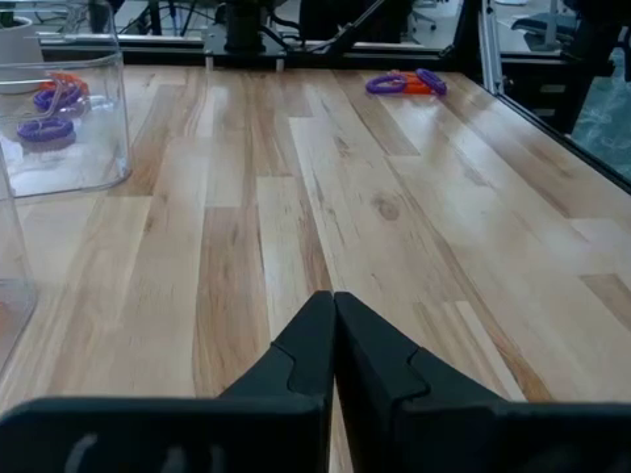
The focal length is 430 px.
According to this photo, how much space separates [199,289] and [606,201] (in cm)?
37.5

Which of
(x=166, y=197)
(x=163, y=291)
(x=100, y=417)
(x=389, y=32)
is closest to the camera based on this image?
(x=100, y=417)

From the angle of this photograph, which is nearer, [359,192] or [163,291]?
[163,291]

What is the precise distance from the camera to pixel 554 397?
0.23 m

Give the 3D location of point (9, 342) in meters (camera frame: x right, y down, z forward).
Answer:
(-0.170, 0.059, 0.227)

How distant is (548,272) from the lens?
312mm

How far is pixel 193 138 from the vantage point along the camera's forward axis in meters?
0.45

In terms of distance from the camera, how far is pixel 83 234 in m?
0.31

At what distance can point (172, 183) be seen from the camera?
0.37m

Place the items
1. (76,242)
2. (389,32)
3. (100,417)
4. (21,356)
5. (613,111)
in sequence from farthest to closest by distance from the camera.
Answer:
(613,111) > (389,32) > (76,242) > (21,356) > (100,417)

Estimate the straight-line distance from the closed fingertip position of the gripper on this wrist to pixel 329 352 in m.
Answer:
0.04

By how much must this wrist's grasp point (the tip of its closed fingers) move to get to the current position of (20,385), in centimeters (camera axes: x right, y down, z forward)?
(-15.6, 5.6, 9.8)

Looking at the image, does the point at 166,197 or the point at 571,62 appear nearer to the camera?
the point at 166,197

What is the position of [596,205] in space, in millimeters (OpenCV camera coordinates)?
(257, -28, 396)

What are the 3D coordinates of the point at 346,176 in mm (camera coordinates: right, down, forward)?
(29, -56, 405)

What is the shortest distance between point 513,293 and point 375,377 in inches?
10.04

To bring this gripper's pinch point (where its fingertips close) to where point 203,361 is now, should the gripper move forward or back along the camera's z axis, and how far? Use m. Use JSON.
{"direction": "forward", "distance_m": 0.119}

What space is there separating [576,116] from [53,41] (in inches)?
34.37

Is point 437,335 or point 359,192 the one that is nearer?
point 437,335

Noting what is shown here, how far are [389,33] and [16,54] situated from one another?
546 mm

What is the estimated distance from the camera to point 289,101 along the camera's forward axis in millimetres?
552

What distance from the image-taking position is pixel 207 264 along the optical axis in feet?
0.96

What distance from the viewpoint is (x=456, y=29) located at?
67.2cm

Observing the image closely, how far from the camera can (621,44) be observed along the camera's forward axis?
0.73m

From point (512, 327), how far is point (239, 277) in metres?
0.18

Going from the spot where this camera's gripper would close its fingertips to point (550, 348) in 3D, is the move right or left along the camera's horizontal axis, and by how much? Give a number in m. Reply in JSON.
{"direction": "right", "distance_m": 0.133}

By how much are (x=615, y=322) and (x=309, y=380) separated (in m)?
0.29
